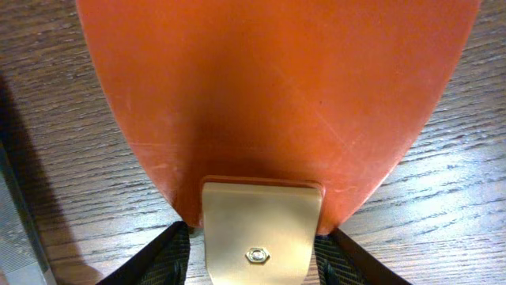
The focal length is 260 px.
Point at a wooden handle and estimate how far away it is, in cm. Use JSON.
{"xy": [262, 237], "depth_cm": 7.8}
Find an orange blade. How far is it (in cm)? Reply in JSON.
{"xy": [277, 95], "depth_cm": 6.7}
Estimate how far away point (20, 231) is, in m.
0.094
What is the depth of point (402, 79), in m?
0.067
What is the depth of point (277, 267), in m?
0.082
